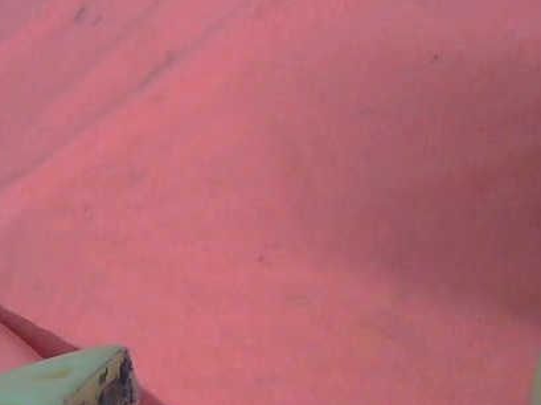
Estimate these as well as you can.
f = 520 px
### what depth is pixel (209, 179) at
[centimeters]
Approximately 24 centimeters.

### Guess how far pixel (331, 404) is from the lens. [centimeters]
Its depth is about 19 centimeters.

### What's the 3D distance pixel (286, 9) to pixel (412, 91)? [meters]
Just about 0.08 meters.

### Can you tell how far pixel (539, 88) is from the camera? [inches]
The camera is 7 inches from pixel (539, 88).

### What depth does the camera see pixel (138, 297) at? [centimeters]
It's roughly 24 centimeters from the lens.

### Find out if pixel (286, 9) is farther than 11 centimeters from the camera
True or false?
True

